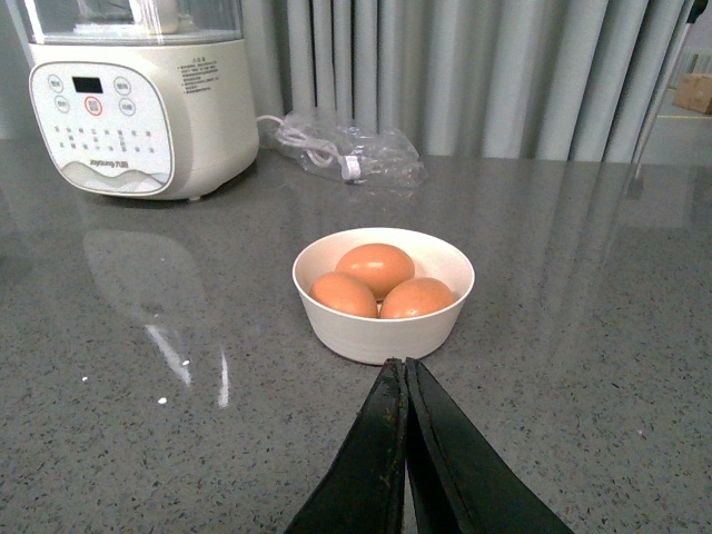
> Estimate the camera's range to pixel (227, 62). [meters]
Close to 0.477 meters.
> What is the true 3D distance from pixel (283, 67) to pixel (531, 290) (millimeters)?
roughly 516 millimeters
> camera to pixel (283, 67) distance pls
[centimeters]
About 66.5 centimeters.
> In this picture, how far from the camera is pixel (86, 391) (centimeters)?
Maybe 25.8 centimeters.
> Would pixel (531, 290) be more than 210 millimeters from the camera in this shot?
yes
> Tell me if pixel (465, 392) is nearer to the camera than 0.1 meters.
no
